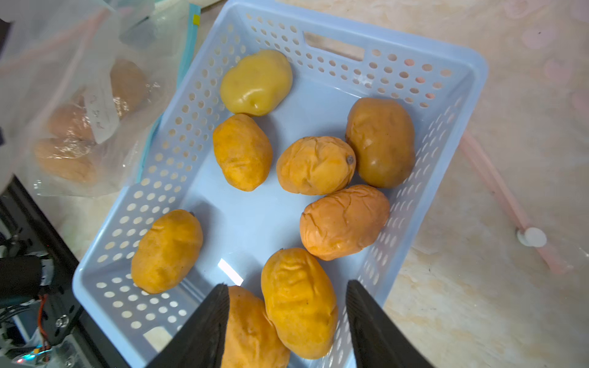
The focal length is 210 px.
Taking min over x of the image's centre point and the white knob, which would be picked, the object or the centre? the centre
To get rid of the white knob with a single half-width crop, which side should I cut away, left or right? right
